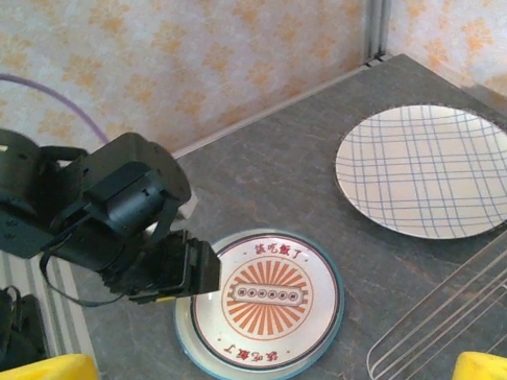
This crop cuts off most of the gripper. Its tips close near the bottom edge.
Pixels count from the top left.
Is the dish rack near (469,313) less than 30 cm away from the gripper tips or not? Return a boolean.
false

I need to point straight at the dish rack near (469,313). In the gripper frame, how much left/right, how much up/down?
22.5 cm to the right / 22.9 cm down

